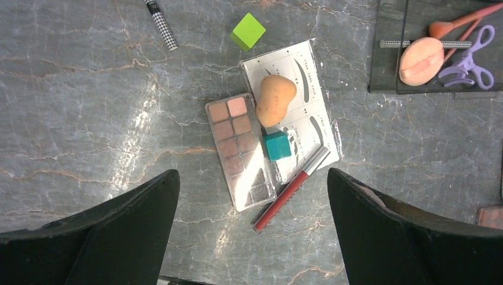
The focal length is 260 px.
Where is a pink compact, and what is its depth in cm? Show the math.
Pixel: (422, 61)
Edges: (421, 38), (421, 84)
Apparent size = 84 − 38 = 46 px
True size ≈ 5.6 cm
Depth = focal length × true size ÷ apparent size = 260 × 5.6 ÷ 46 = 31.7 cm
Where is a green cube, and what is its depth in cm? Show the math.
Pixel: (247, 31)
Edges: (238, 24), (257, 41)
Apparent size = √((257 − 238)² + (41 − 24)²) = 25 px
True size ≈ 2.5 cm
Depth = focal length × true size ÷ apparent size = 260 × 2.5 ÷ 25 = 26.0 cm
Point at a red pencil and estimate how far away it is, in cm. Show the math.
Pixel: (290, 189)
Edges: (255, 229), (326, 148)
Apparent size = √((326 − 255)² + (229 − 148)²) = 108 px
True size ≈ 13.1 cm
Depth = focal length × true size ÷ apparent size = 260 × 13.1 ÷ 108 = 31.5 cm
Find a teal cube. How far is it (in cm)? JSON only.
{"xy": [276, 145], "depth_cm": 27.9}
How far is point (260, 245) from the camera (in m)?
0.32
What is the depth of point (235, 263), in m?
0.32
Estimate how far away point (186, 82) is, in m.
0.27
